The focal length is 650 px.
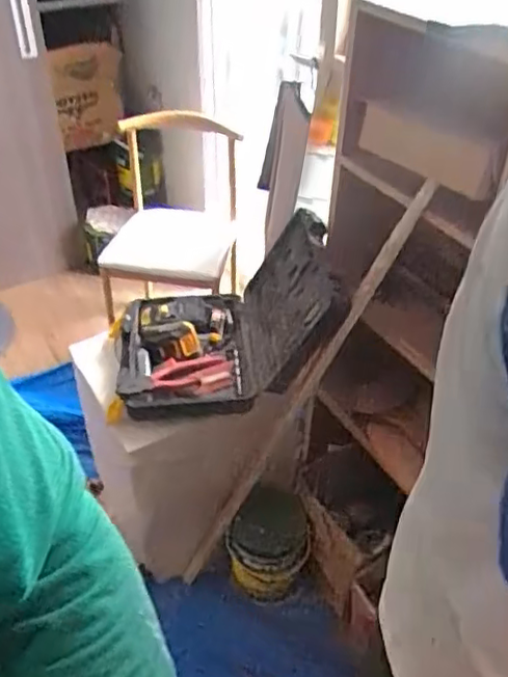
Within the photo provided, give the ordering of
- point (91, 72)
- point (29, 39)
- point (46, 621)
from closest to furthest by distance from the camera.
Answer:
point (46, 621) < point (29, 39) < point (91, 72)

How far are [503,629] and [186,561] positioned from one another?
1.051 m

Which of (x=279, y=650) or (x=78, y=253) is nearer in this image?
(x=279, y=650)

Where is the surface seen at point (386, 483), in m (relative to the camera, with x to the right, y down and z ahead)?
(0.297, 0.324, 1.463)

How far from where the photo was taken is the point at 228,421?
1448 millimetres

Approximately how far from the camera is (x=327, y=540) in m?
1.446

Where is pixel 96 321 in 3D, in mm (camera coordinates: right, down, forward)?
(-600, -65, 2449)

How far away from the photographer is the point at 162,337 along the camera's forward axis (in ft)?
4.373

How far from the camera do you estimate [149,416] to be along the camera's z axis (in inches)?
49.39

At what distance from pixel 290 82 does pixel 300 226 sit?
699mm

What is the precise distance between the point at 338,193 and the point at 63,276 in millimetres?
1415

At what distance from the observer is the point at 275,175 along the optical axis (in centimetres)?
232.9

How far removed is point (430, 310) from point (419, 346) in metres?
0.087

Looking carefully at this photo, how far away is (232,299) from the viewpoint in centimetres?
145.1

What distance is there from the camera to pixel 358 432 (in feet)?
4.783

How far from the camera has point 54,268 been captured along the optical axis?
2421 millimetres

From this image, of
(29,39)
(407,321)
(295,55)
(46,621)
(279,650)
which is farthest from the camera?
(29,39)

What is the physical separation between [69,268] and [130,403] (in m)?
1.322

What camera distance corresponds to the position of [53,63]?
7.803 ft

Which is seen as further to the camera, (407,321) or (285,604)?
(285,604)

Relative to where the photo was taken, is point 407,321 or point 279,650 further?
point 279,650

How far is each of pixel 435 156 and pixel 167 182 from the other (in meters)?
1.727

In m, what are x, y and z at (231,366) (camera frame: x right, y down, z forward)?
(-0.046, 0.056, 1.315)
